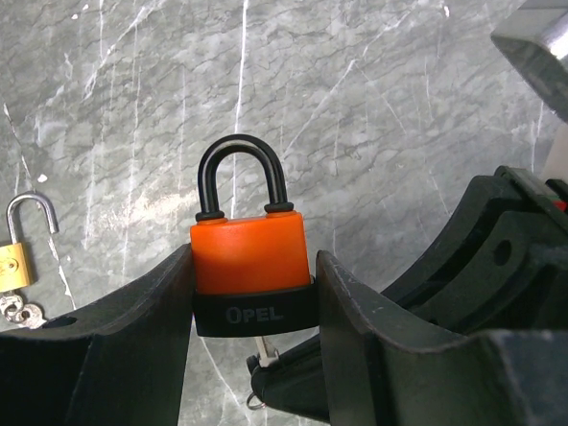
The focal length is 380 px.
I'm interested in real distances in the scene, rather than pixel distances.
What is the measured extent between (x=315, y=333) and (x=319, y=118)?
0.160 metres

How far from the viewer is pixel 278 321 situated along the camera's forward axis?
13.1 centimetres

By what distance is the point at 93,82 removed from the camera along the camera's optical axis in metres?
0.271

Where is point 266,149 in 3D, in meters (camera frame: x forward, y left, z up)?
(0.138, 0.007, 0.023)

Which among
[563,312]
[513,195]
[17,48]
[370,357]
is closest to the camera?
[370,357]

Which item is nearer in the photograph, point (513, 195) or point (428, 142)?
point (513, 195)

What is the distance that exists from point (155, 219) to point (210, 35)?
0.469 feet

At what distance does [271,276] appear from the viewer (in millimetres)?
133

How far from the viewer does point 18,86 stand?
267 mm

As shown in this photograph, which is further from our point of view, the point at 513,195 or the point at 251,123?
the point at 251,123

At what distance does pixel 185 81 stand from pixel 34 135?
0.386 ft

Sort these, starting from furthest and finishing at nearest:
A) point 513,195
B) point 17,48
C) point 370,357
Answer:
1. point 17,48
2. point 513,195
3. point 370,357

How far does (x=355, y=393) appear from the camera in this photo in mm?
73

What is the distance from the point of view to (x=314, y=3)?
0.283 metres

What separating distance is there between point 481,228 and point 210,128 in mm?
207

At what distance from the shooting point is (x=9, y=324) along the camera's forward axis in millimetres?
264

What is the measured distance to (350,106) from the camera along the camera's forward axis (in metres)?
0.284

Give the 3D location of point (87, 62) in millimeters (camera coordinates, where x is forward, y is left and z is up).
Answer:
(271, 145, 111)

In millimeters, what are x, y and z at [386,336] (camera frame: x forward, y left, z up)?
(68, -18, -22)

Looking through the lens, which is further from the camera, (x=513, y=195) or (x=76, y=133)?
(x=76, y=133)

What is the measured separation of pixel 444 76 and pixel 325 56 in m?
0.093

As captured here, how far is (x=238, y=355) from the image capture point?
27.5 cm

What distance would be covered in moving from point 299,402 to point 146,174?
193mm
